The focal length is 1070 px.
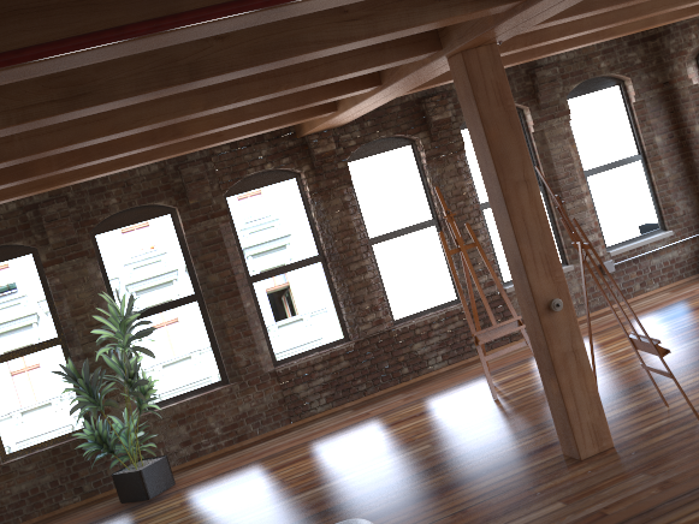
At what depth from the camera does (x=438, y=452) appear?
912 cm

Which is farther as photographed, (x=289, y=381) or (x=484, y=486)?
(x=289, y=381)

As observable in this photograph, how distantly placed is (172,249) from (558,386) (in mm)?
5595

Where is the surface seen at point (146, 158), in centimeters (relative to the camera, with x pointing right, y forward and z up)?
(-184, 979, 95)

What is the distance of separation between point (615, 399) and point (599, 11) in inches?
129

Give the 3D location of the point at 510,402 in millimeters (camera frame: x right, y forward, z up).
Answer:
(1529, 10072, -1327)

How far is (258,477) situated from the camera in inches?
403

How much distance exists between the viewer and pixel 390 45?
734 cm

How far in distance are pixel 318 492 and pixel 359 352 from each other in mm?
3337

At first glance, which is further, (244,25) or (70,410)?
(70,410)

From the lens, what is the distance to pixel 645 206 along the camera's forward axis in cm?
1348

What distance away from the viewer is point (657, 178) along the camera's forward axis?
528 inches

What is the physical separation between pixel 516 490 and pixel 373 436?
10.0ft

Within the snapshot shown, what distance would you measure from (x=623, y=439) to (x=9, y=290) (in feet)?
22.1

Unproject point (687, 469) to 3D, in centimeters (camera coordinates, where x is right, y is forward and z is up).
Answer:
(219, 684, -135)

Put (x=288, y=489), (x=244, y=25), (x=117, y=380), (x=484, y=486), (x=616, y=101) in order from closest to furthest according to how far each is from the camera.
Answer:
(x=244, y=25) < (x=484, y=486) < (x=288, y=489) < (x=117, y=380) < (x=616, y=101)

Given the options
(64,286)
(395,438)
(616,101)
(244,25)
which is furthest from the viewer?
(616,101)

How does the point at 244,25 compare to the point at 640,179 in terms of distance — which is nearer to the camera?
the point at 244,25

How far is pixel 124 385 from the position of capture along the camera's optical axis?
11.2 m

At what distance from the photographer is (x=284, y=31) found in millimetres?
5648

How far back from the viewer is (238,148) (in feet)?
39.0

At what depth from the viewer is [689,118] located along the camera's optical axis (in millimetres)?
13194

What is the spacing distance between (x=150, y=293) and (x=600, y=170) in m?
5.74
